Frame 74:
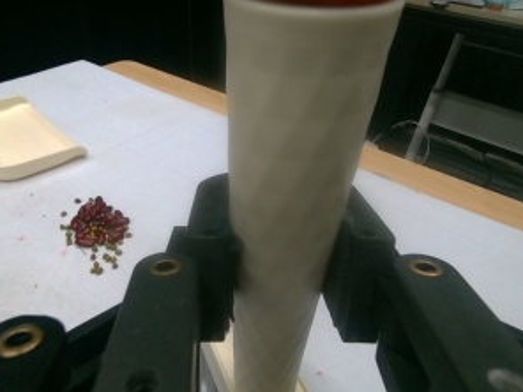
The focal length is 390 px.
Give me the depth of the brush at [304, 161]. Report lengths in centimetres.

6.7

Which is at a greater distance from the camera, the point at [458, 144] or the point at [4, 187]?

point at [458, 144]

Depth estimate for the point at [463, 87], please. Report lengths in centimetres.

153.2

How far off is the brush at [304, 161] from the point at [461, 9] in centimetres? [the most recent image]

119.3

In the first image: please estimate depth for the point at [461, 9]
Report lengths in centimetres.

102.8

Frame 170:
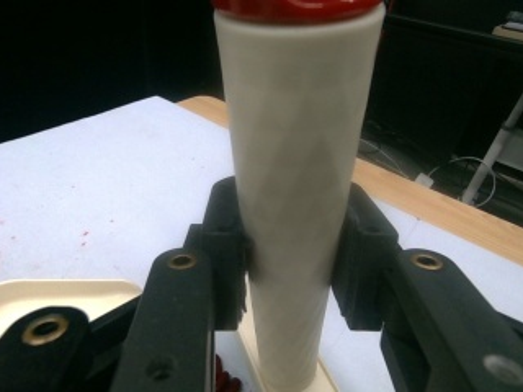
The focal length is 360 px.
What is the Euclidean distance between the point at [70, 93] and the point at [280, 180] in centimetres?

125.6

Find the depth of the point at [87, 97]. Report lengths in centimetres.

117.3

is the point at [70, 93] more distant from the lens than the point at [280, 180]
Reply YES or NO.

YES

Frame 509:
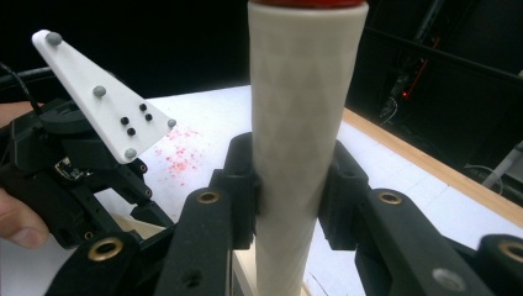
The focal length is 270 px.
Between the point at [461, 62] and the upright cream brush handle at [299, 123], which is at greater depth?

point at [461, 62]

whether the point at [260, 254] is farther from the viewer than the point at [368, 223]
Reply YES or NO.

YES

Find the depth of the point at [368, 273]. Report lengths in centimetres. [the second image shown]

7.9

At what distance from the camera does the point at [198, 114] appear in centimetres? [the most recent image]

44.1

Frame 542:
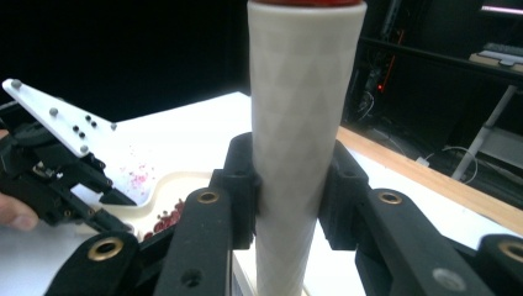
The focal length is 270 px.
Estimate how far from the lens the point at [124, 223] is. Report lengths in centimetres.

28.6

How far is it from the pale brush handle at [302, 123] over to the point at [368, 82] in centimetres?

199.0

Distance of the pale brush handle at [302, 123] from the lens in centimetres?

6.7

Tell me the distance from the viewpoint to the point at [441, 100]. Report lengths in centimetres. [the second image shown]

157.4

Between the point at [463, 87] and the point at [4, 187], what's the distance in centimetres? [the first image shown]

161.6

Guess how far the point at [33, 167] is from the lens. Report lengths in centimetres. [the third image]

14.9

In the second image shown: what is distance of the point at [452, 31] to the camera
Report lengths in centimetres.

86.2

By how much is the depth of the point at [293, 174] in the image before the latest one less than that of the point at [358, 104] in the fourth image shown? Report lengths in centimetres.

183.0

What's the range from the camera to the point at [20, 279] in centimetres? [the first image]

28.7

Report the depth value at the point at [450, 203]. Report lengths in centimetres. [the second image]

40.8

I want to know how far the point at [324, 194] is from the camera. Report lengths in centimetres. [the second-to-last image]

8.5

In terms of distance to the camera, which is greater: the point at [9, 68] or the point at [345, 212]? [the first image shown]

point at [9, 68]

